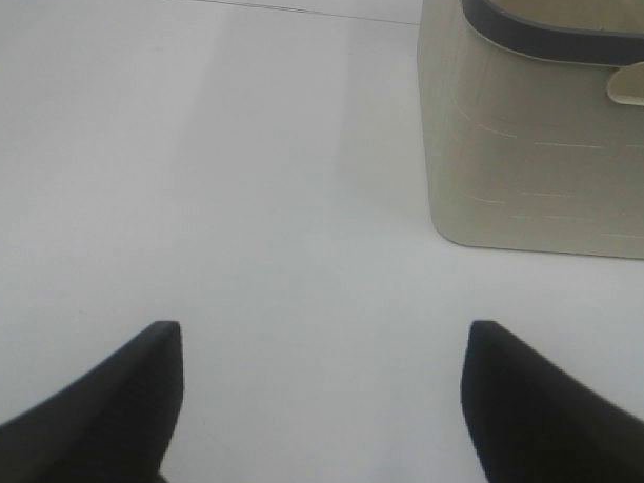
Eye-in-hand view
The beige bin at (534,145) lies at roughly 33.4 centimeters from the camera.
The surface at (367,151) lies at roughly 50.9 centimeters from the camera.
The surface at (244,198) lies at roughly 46.3 centimeters from the camera.
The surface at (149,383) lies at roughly 9.9 centimeters from the camera.
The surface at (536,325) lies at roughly 40.1 centimeters from the camera.
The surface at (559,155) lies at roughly 33.8 centimeters from the camera.
